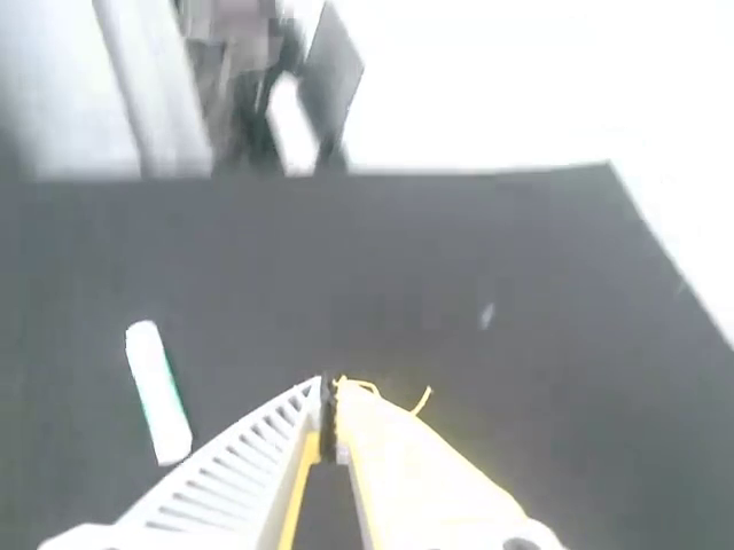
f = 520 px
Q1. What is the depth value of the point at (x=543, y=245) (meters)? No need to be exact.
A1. That's 0.55 meters.

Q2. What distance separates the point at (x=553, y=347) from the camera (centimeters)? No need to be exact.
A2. I'd say 48 centimeters.

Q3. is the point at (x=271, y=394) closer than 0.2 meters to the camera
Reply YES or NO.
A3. NO

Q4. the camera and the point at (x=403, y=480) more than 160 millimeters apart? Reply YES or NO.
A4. NO

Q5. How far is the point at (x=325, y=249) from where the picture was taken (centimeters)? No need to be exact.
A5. Its depth is about 46 centimeters.

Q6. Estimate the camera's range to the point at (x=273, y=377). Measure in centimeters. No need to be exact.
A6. That's 38 centimeters.

